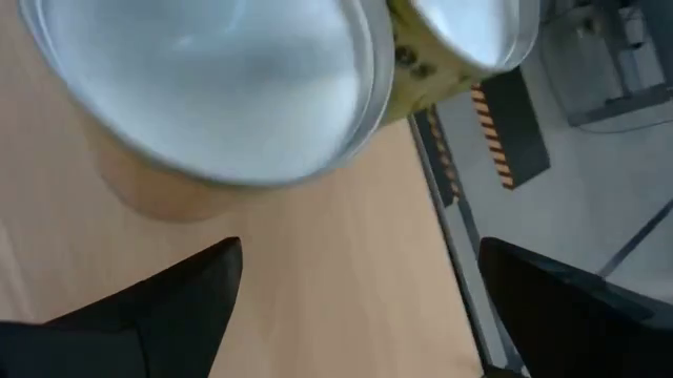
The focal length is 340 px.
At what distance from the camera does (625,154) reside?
8.114ft

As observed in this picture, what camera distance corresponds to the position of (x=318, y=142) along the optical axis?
0.291ft

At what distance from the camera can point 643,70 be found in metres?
2.26

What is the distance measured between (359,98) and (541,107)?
234.4 cm

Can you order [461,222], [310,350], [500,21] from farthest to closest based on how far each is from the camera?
[461,222] > [310,350] > [500,21]

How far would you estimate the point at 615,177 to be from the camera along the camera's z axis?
236.3cm

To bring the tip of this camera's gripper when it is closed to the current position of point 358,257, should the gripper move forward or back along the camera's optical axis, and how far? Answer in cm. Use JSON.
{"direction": "forward", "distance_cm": 8.5}

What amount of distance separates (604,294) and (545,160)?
88.94 inches

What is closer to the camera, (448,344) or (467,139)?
(448,344)

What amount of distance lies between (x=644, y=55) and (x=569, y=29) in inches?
19.06

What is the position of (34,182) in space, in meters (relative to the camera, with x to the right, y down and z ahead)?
(-0.114, -0.003, 0.127)

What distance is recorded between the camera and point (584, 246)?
2.05m

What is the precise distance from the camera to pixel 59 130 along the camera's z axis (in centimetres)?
13.3

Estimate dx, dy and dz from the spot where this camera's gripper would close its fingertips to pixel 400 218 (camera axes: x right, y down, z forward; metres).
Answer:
(0.030, -0.001, 0.104)

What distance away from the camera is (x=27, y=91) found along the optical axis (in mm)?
129

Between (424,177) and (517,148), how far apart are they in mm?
1898

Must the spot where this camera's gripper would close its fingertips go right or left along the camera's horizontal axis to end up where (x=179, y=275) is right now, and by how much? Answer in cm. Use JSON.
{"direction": "left", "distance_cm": 4.6}

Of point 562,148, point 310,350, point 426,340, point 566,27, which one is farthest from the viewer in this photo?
point 566,27

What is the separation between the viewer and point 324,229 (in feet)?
0.61

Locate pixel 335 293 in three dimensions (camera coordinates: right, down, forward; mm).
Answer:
(1, 56, 184)

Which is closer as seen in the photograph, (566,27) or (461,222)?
(461,222)

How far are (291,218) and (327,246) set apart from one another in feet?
0.08

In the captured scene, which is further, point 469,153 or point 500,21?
point 469,153

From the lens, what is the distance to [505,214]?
1.72 m

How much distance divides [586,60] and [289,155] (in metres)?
3.07

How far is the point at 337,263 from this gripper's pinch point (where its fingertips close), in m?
0.08

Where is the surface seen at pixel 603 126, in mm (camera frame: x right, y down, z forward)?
(1903, -454, 2381)
